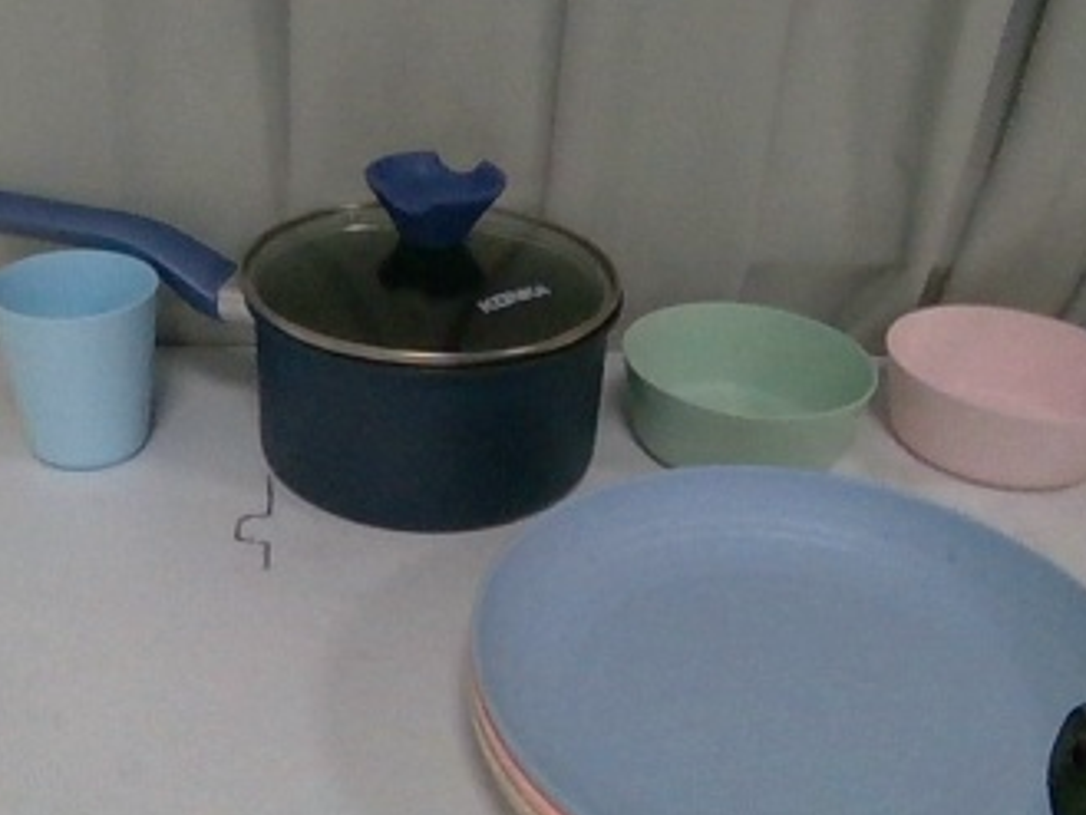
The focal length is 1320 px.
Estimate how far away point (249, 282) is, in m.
0.575
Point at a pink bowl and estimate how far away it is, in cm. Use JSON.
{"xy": [955, 400], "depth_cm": 60.7}
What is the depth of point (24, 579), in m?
0.541
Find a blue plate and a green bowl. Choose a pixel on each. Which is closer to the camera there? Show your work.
Blue plate: at (787, 684), depth ≈ 47.4 cm
Green bowl: at (737, 384), depth ≈ 67.8 cm
Compare the depths: 47.4 < 67.8
Closer to the camera: blue plate
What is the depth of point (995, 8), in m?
0.599
